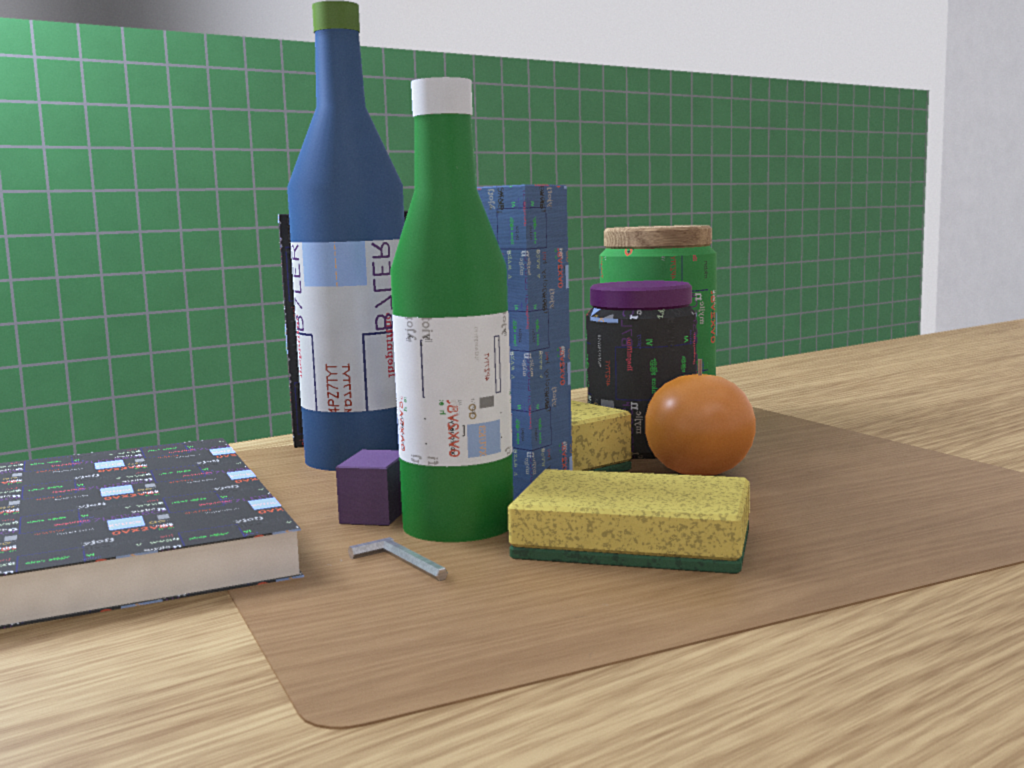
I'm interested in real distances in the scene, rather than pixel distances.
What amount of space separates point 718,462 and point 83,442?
720mm

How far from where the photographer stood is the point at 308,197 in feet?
2.125

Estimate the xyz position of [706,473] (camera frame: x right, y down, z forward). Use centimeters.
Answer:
(11.8, 5.4, 62.0)

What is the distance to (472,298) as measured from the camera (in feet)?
1.647

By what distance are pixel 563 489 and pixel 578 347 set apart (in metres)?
0.924

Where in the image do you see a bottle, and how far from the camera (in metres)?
(344, 256), 0.649 metres

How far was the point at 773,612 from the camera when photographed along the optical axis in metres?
0.418

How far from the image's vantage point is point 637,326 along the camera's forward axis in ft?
2.170

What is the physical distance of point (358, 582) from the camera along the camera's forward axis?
18.37 inches

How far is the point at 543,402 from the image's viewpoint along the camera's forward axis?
1.887 ft

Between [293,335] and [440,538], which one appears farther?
[293,335]

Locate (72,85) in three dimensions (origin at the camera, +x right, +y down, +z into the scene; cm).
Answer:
(-43.5, -29.6, 100.8)

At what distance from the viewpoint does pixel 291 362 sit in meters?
0.735

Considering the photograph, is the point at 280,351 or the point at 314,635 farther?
the point at 280,351

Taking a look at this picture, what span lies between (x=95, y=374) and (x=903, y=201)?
1409 mm

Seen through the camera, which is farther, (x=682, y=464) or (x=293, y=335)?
(x=293, y=335)

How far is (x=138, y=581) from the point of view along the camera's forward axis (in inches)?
17.59

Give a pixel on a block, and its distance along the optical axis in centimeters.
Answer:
[369,488], 54.8 centimeters

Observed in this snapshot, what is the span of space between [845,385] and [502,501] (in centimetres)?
52.2
